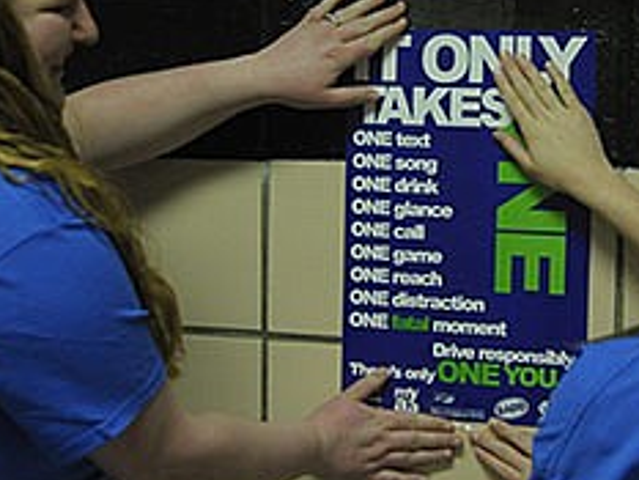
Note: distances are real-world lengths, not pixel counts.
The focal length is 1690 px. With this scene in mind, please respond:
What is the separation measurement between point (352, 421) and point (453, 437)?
119mm

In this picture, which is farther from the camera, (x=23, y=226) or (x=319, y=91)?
(x=319, y=91)

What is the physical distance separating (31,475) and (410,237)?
545 millimetres

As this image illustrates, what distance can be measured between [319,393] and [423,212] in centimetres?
25

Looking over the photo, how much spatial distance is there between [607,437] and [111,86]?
2.85 ft

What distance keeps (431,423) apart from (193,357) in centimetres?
32

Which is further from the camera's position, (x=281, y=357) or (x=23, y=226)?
(x=281, y=357)

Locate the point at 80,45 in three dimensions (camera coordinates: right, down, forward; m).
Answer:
(-0.26, -0.21, 1.85)

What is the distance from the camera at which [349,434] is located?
1873 millimetres

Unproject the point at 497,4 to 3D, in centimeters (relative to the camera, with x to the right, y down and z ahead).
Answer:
(20, -26, 186)

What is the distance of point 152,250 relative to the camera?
2.04 meters

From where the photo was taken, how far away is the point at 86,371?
1.47 meters

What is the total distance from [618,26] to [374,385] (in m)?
0.49

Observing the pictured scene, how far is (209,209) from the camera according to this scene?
6.58 feet

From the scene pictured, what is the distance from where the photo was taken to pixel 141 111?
1922mm

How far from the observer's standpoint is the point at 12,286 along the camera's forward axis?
1434mm

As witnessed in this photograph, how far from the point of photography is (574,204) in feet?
6.00

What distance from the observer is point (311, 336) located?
6.47ft

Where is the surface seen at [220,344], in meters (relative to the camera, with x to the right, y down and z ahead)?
(-0.12, 0.12, 2.02)

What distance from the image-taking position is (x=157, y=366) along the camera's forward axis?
153 cm
